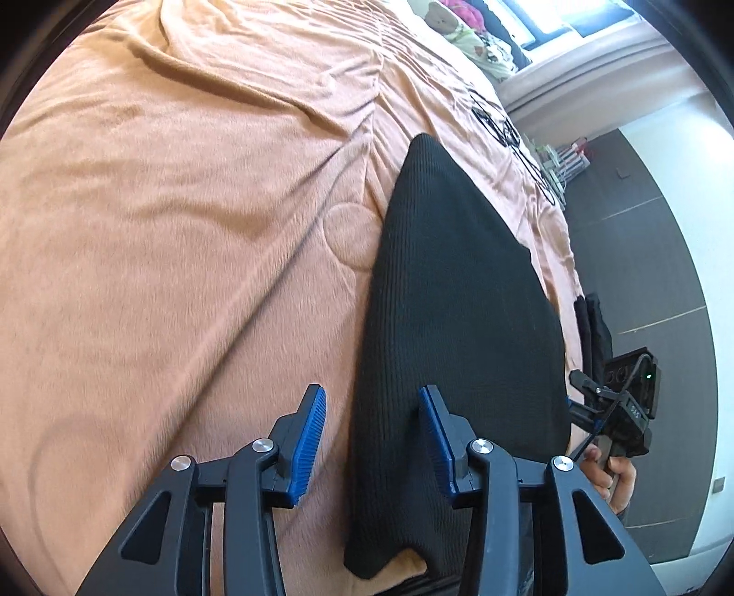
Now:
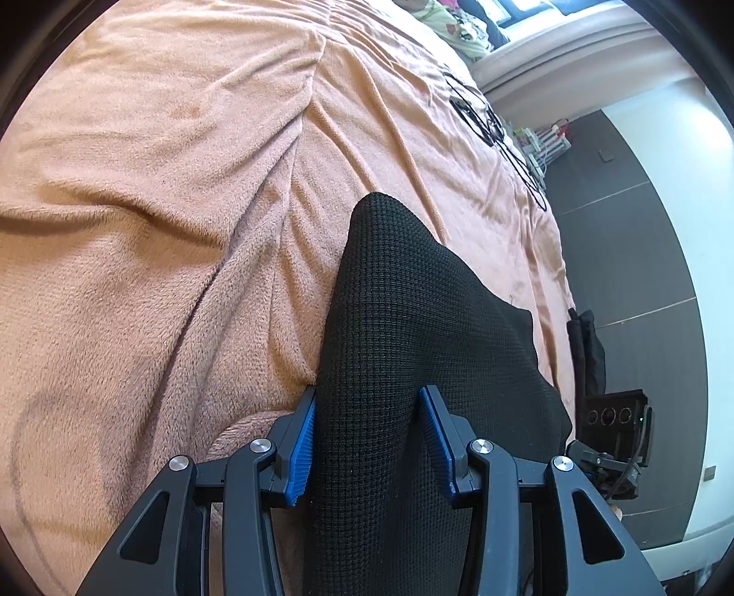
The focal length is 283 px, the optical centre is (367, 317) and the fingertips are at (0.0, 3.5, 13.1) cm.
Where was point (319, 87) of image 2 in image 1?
[382, 87]
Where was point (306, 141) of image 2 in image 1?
[377, 114]
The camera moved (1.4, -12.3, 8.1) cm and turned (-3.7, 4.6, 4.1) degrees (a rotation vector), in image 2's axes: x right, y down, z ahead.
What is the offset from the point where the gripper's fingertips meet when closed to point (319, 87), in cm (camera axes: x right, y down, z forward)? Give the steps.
Match in image 1: (382, 87)
Lens distortion: too large to triangulate
Depth by eye ≈ 16.8 cm
Right of the camera ≈ -3.8 cm
Down from the camera ≈ -18.4 cm
Offset = (right, down, depth) - fingertips = (-3.8, -18.4, 16.8) - (0.0, 3.5, 13.1) = (-3.8, -21.9, 3.7) cm
Would closing now pinch that exact spot? no
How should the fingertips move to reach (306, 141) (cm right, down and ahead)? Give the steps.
Match in image 1: (377, 114)
Lens distortion: too large to triangulate
Depth by eye ≈ 15.2 cm
Right of the camera ≈ -3.9 cm
Down from the camera ≈ -11.2 cm
Offset = (right, down, depth) - fingertips = (-3.9, -11.2, 15.2) - (0.0, 3.5, 13.1) = (-3.9, -14.7, 2.1) cm
Would closing now pinch that exact spot? no
